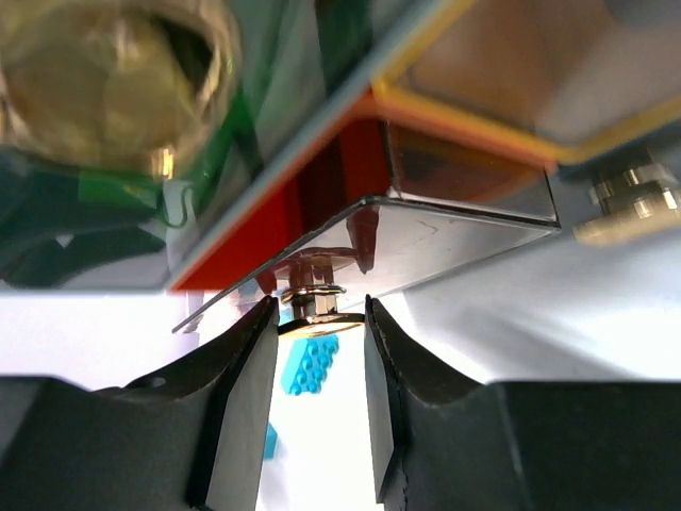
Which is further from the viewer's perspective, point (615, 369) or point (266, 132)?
point (615, 369)

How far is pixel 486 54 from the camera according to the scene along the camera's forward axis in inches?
2.80

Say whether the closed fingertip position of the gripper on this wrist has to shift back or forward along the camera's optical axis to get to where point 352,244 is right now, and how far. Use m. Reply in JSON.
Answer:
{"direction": "back", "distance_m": 0.039}

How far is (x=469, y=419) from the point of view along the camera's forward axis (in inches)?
1.63

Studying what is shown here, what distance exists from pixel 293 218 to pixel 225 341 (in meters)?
0.03

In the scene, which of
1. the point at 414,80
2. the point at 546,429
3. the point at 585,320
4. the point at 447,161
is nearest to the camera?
the point at 546,429

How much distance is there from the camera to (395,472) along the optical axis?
72mm

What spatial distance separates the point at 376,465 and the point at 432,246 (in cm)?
6.2

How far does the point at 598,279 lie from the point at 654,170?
0.07 metres

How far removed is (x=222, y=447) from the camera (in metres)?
0.07

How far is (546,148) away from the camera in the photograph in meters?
0.11

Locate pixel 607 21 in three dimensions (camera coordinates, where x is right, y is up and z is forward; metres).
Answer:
(0.044, 0.040, 0.069)

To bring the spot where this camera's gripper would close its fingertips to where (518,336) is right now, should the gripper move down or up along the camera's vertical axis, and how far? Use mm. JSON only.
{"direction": "down", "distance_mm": 23}

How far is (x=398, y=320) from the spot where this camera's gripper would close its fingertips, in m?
0.15

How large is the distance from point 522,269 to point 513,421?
202 millimetres

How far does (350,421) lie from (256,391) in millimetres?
253

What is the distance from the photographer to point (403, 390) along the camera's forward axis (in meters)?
0.07

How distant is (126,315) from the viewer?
2.177 ft

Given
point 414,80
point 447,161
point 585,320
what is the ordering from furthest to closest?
point 585,320, point 447,161, point 414,80

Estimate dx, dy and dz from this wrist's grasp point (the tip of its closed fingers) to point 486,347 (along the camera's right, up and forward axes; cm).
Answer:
(8.8, -3.2, 8.4)

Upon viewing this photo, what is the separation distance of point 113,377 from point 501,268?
0.66 metres

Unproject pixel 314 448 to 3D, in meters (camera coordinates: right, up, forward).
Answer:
(-0.024, -0.170, 0.379)

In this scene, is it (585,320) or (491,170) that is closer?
(491,170)

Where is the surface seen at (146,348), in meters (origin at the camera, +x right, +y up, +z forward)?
(-0.324, -0.144, 0.689)

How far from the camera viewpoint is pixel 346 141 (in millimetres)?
87

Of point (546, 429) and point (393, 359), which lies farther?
point (393, 359)

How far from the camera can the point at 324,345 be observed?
347mm
